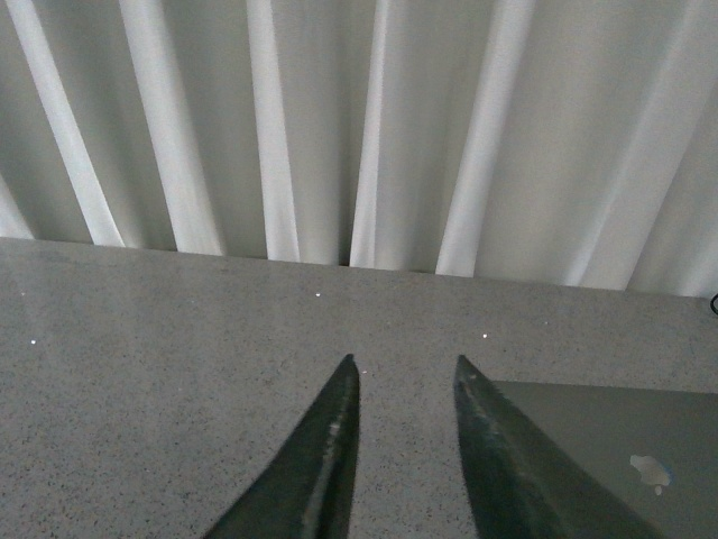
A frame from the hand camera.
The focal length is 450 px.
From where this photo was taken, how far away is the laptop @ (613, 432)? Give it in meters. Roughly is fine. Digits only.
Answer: 0.42
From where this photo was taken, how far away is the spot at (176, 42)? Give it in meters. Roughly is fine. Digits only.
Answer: 0.53
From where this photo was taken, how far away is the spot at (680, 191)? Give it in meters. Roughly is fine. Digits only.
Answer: 0.58
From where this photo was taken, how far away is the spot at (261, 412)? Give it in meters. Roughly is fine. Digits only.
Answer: 0.44
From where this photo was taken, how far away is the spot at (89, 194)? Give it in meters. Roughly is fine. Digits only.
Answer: 0.67
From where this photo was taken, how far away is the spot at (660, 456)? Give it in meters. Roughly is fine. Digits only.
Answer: 0.40
